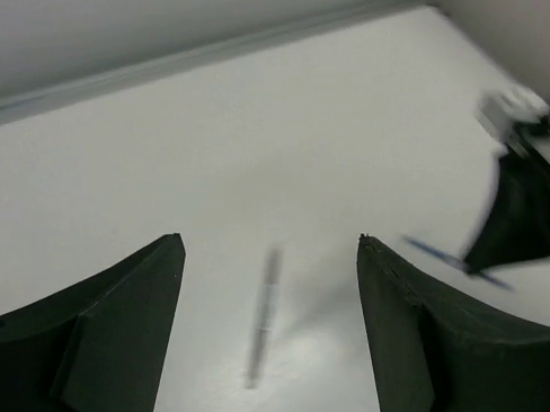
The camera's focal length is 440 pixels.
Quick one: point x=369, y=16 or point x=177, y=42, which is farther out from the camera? Point x=369, y=16
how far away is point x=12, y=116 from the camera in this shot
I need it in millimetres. 506 mm
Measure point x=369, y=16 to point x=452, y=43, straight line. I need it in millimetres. 169 mm
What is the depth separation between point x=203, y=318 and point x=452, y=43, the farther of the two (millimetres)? 385 mm
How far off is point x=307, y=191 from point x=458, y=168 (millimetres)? 251 mm
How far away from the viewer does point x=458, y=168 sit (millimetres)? 639 mm
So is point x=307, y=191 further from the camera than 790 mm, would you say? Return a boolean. False
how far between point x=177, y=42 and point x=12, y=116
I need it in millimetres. 241 mm
